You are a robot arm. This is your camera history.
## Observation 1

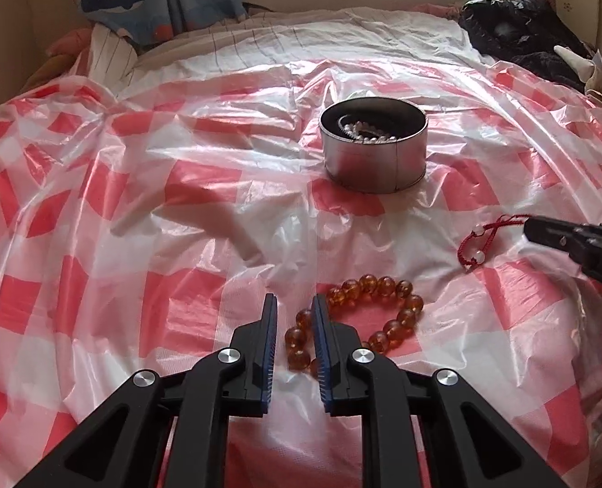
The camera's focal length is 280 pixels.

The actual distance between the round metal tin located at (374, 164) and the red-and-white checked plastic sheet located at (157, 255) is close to 6.6 inches.
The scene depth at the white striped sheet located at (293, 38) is 22.5 inches.
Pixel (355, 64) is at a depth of 15.3 inches.
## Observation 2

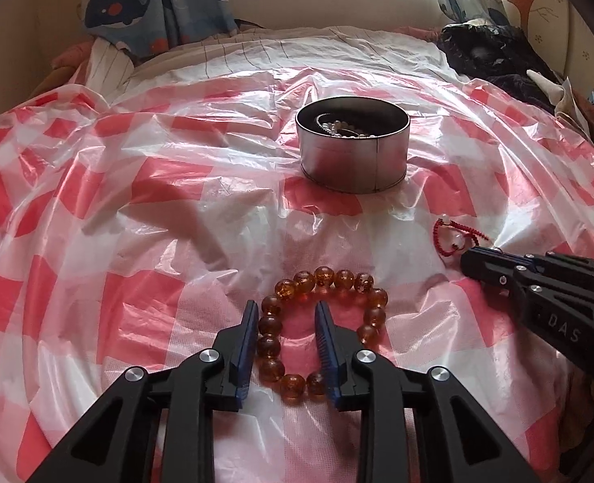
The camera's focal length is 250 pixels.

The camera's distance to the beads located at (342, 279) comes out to 5.2 inches.
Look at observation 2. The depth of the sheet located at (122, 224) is 5.5 inches.
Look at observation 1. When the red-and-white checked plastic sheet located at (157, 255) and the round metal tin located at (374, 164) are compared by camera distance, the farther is the round metal tin.
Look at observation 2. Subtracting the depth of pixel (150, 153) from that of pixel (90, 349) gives -3.3 inches.
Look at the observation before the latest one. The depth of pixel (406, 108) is 9.1 inches.
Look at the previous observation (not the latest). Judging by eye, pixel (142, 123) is 9.7 inches from the camera.
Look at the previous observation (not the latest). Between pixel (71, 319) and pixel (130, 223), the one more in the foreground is pixel (71, 319).
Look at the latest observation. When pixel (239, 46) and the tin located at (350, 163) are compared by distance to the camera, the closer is the tin located at (350, 163).
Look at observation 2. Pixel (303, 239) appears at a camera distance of 6.0 inches.
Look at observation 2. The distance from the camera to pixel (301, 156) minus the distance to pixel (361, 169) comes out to 1.2 inches.
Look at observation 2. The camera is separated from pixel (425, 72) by 19.0 inches.
